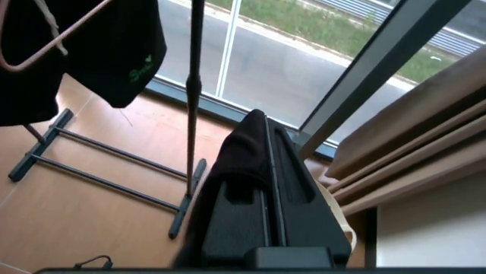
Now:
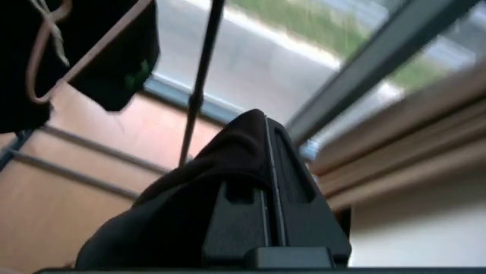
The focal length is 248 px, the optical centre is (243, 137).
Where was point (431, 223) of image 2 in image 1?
[465, 223]
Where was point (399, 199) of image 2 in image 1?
[426, 198]
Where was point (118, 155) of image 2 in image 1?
[133, 159]
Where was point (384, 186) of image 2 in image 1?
[408, 183]
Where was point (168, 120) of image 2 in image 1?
[182, 123]
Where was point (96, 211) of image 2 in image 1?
[111, 213]
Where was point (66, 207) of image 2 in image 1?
[82, 209]
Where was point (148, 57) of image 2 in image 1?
[153, 53]
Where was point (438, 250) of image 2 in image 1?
[476, 254]
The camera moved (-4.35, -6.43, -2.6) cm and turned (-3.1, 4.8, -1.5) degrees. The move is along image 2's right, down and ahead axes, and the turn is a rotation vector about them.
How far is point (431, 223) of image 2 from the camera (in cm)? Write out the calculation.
In image 1: (465, 223)
Lens distortion: small
Corrected for the turn = (465, 223) rotated by (3.1, -4.8, 1.5) degrees = (425, 208)
Parallax in y = 208 - 223 = -15 px
Pixels from centre = 208 - 137 = 71 px
Depth = (focal length * move down - pixels from centre * move ahead) / parallax = (248 * (-6.43) - 71 * (-2.6)) / (-15) = (-1594.64 - (-184.6)) / (-15) = -1410.04 / (-15) = 94.0 cm
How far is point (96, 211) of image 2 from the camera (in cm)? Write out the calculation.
In image 1: (111, 213)
Lens distortion: small
Corrected for the turn = (111, 213) rotated by (3.1, -4.8, 1.5) degrees = (83, 198)
Parallax in x = 83 - 96 = -13 px
Pixels from centre = 83 - 243 = -160 px
Depth = (focal length * move right - pixels from centre * move ahead) / parallax = (248 * (-4.35) - (-160) * (-2.6)) / (-13) = (-1078.8 - 416) / (-13) = -1494.8 / (-13) = 115.0 cm
